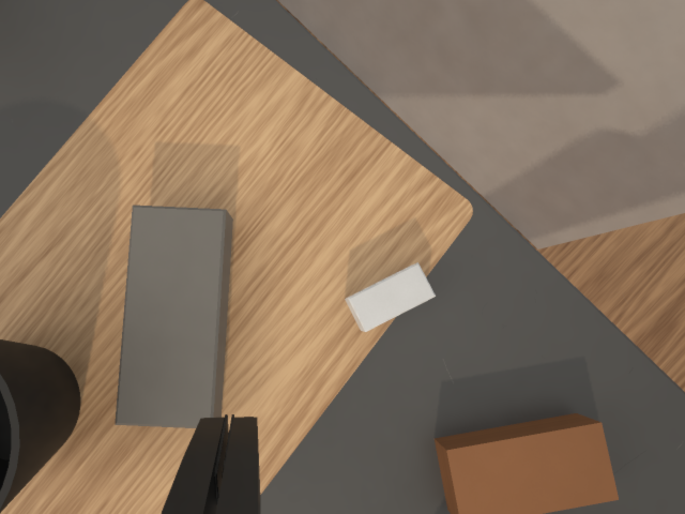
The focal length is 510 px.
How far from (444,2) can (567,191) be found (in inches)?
14.74

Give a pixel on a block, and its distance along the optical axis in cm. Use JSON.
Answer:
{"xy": [174, 317], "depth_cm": 23.9}

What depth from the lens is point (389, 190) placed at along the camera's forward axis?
0.940ft

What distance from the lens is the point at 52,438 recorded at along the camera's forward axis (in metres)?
0.217

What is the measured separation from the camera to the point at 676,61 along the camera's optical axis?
0.568m

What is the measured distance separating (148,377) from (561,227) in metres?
0.931

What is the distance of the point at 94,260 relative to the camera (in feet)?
0.878

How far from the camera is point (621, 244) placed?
1.173 m

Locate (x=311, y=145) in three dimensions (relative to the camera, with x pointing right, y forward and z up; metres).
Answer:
(-0.018, 0.285, 0.063)

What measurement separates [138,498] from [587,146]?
0.749 m

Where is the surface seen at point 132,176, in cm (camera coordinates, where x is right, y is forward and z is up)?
(-11.7, 27.4, 4.5)

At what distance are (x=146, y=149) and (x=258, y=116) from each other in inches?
2.57

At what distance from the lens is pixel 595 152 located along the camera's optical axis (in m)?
0.773

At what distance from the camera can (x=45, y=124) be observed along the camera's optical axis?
0.273 metres

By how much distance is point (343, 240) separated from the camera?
0.281m
